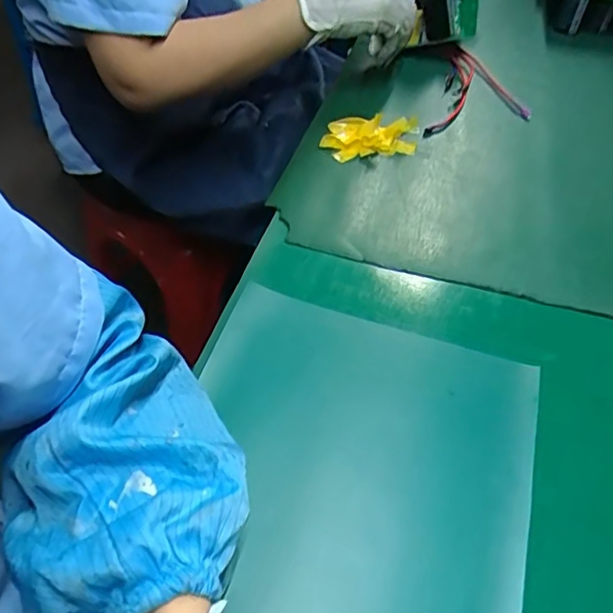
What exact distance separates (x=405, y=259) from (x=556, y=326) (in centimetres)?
13.1

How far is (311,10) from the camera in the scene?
60.3 cm

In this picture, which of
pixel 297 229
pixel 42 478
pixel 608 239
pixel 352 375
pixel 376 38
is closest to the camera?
pixel 42 478

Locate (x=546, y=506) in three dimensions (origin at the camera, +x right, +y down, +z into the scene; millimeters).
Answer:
(169, 141, 405)

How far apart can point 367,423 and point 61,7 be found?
1.621 feet

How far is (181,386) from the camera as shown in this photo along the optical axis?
36.2 centimetres

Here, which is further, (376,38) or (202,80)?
(202,80)

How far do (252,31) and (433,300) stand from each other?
0.421 m

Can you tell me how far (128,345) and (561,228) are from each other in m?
0.391

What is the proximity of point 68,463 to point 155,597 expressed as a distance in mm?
83

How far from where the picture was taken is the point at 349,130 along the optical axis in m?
0.583

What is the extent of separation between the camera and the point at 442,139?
0.619 meters

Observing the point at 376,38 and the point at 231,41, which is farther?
the point at 231,41

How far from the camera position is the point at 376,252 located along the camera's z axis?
496 millimetres

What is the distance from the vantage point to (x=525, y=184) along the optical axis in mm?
579

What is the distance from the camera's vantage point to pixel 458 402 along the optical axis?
1.307 feet

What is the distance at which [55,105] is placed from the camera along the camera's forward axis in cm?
77.2

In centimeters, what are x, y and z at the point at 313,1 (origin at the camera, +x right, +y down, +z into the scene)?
(0.7, -32.1, 60.3)

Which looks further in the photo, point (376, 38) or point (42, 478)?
point (376, 38)

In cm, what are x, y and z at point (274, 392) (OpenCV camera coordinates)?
(-2.4, 6.3, 41.9)

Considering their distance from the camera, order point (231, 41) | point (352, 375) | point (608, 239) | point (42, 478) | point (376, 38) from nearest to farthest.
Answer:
point (42, 478) → point (352, 375) → point (608, 239) → point (376, 38) → point (231, 41)

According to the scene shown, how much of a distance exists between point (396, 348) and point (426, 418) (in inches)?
2.38

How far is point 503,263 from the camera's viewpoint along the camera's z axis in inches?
19.72
